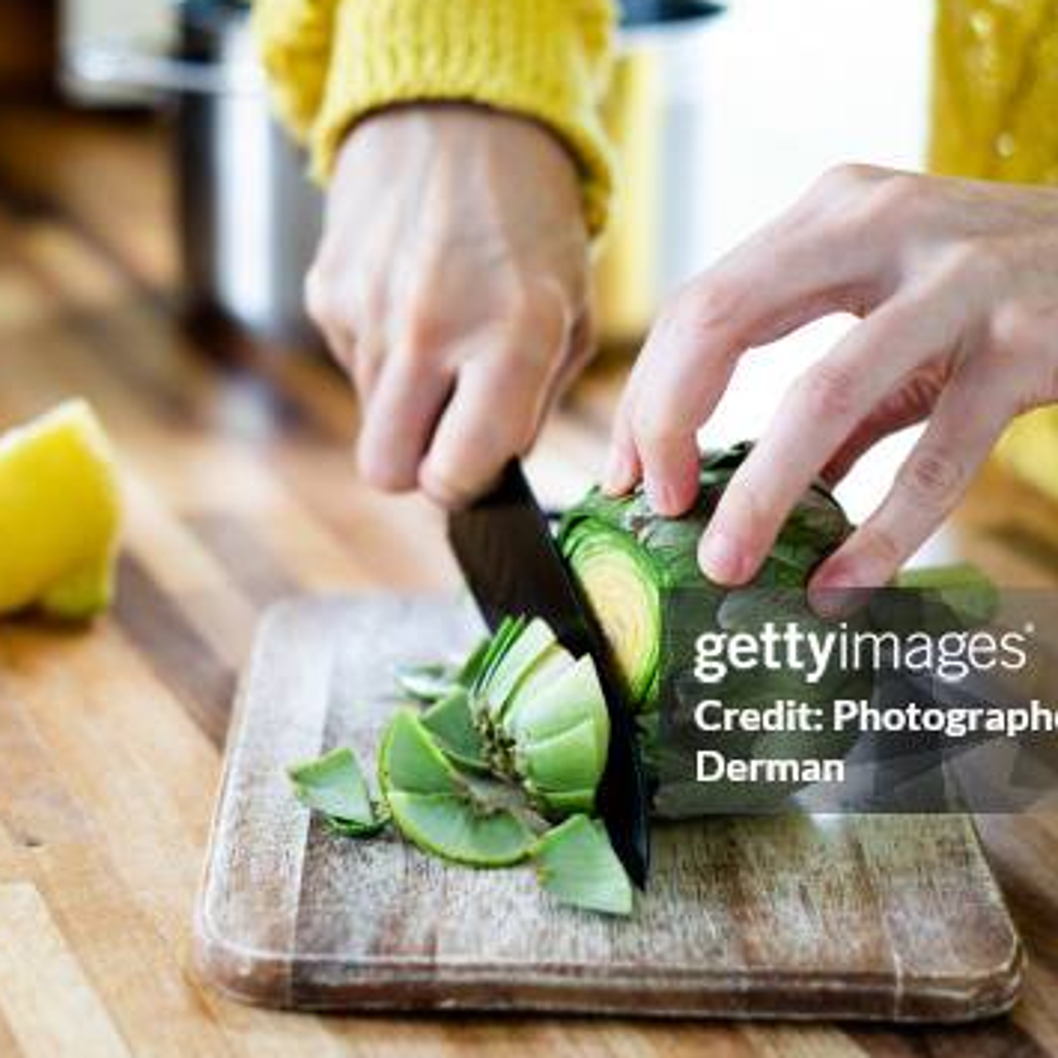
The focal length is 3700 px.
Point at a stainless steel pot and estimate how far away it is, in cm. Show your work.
Location: (284, 204)
Edges: (75, 78), (695, 168)
Size in pixels = √((695 - 75)² + (168 - 78)²) = 626 px
Physical size ≈ 25.4 cm
Distance from the camera = focal length × physical size / size in pixels = 3700 × 25.4 / 626 = 150.1 cm
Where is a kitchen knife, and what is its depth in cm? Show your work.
Location: (558, 600)
Edges: (490, 490), (645, 886)
Size in pixels = √((645 - 490)² + (886 - 490)²) = 425 px
Physical size ≈ 11.9 cm
Distance from the camera = focal length × physical size / size in pixels = 3700 × 11.9 / 425 = 103.6 cm
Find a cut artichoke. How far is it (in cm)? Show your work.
Location: (669, 564)
Edges: (594, 612), (832, 499)
Size in pixels = √((832 - 594)² + (612 - 499)²) = 263 px
Physical size ≈ 7.1 cm
Distance from the camera = focal length × physical size / size in pixels = 3700 × 7.1 / 263 = 99.9 cm
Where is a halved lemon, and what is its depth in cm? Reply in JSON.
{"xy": [19, 520], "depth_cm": 113.3}
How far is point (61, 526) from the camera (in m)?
1.138
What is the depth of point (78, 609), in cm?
115.5
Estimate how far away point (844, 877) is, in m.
0.972
